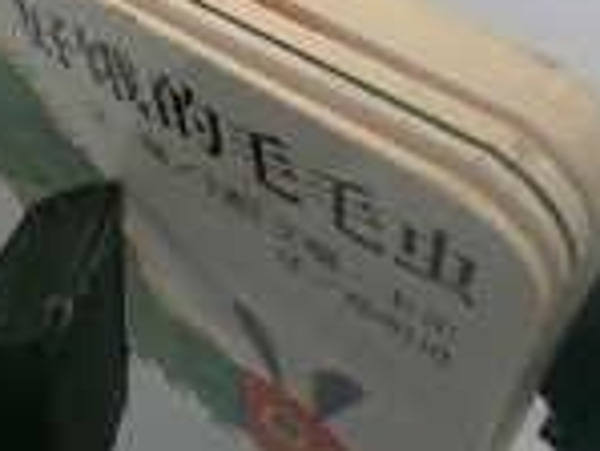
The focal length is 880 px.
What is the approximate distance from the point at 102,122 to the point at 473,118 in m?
0.043

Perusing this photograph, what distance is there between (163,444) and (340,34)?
131 mm

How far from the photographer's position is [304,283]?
0.085 meters

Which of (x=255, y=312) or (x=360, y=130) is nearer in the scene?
(x=360, y=130)

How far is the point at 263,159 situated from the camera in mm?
74

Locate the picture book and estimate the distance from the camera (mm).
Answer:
(203, 118), 76 mm

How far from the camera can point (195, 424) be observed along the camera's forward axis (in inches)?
7.24

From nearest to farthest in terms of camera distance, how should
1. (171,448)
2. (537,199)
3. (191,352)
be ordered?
1. (537,199)
2. (191,352)
3. (171,448)

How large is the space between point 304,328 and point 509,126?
3.7 cm

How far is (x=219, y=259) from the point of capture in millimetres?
94

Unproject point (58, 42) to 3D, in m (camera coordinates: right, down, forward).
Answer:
(-0.023, -0.018, 0.083)

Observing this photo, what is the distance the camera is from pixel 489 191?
0.203 feet

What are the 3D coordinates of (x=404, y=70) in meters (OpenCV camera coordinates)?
(0.008, -0.012, 0.067)

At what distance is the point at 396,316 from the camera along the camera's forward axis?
0.078m

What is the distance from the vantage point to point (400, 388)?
0.088 m

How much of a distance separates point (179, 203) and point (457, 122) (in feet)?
0.122

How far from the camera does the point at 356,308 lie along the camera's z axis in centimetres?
8.2

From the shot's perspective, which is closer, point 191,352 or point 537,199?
point 537,199
